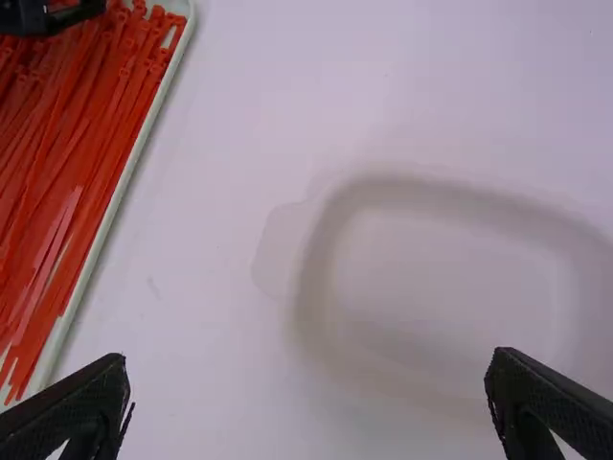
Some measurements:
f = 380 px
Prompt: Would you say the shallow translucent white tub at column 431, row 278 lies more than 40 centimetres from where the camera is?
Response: No

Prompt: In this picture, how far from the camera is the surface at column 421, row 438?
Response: About 23 centimetres

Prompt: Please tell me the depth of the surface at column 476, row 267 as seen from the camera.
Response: About 25 centimetres

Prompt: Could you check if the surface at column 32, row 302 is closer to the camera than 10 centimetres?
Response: No

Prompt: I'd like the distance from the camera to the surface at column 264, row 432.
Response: About 24 centimetres

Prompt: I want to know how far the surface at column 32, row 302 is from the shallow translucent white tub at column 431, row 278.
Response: About 29 centimetres

